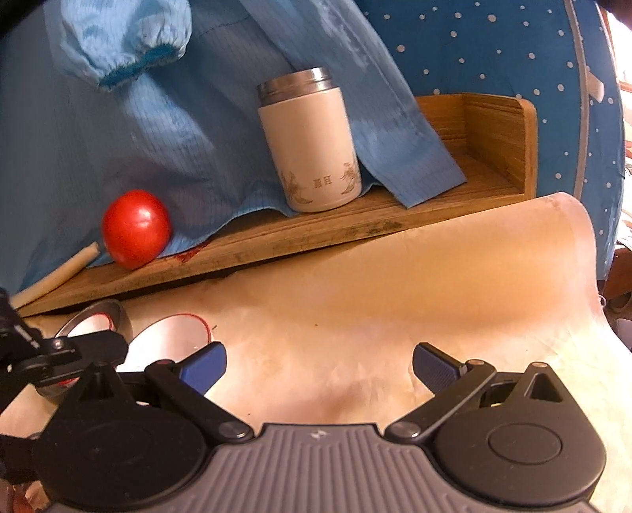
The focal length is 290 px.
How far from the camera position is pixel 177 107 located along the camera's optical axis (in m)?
0.22

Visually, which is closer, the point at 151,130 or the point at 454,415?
the point at 454,415

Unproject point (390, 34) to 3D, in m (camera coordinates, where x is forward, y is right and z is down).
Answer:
(0.203, 0.065, -0.225)

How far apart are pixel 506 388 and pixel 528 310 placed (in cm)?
12.1

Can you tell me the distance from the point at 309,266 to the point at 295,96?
12.9 cm

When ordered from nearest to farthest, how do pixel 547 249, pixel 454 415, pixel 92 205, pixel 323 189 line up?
pixel 454 415, pixel 547 249, pixel 323 189, pixel 92 205

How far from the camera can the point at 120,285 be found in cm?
23.3

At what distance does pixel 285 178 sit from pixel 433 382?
180mm

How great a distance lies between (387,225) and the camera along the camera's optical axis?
20.1 centimetres

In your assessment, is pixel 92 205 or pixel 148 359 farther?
pixel 92 205

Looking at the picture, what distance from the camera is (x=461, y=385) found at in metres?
0.07

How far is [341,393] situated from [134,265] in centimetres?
21.0

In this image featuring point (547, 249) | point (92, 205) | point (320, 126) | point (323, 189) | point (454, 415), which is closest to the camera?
point (454, 415)

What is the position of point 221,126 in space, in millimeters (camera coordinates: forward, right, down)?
(240, -94, -137)

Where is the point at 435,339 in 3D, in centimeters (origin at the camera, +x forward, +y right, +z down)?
(18.0, 7.6, 4.5)

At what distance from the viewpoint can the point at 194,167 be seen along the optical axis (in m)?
0.25

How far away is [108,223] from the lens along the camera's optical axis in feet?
0.70

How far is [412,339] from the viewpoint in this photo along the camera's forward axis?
0.609 feet

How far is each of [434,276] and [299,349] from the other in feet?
0.35

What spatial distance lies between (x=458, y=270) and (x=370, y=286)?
64 mm

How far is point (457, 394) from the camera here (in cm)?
6.9

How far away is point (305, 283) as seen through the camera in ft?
0.75

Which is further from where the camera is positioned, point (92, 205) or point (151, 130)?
point (92, 205)
